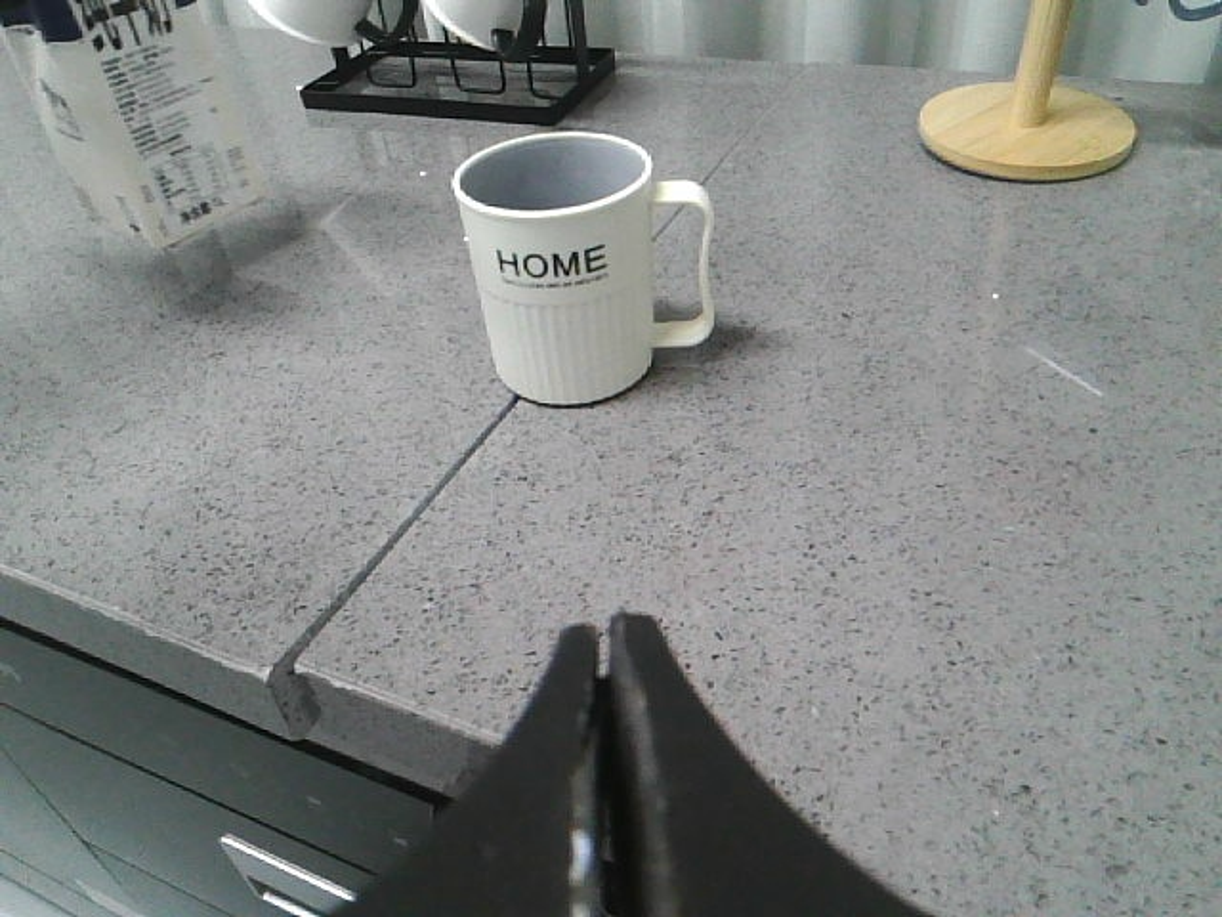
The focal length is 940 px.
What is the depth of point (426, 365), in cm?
45.8
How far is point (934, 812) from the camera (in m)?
0.27
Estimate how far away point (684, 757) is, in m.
0.08
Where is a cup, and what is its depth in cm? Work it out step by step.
Pixel: (554, 344)
Edge pixels: (567, 132), (627, 387)
Size in the image = sqrt((627 - 567)^2 + (387 - 132)^2) = 262 px
Actual size: about 11.4 cm
Depth = focal length * actual size / size in the image = 940 * 11.4 / 262 = 40.9 cm
